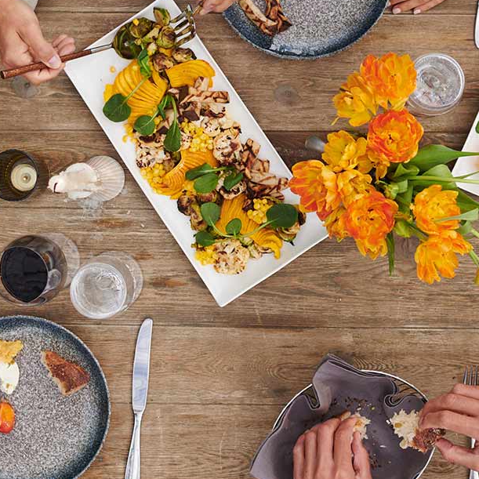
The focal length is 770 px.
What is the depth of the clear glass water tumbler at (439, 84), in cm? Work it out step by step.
Opposite edges: (436, 53), (436, 115)
Physical size ≈ 10.7 cm
Size in pixels = 115 - 53 = 62 px
Distance from the camera = focal length * physical size / size in pixels = 770 * 10.7 / 62 = 132.9 cm
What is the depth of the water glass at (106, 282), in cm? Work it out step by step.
Opposite edges: (69, 287), (143, 286)
Physical size ≈ 12.7 cm
Size in pixels = sqrt((143 - 69)^2 + (287 - 286)^2) = 74 px
Distance from the camera = focal length * physical size / size in pixels = 770 * 12.7 / 74 = 132.1 cm
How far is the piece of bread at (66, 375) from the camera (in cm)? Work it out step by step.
Opposite edges: (46, 350), (73, 392)
Physical size ≈ 8.6 cm
Size in pixels = sqrt((73 - 46)^2 + (392 - 350)^2) = 50 px
Distance from the camera = focal length * physical size / size in pixels = 770 * 8.6 / 50 = 132.4 cm
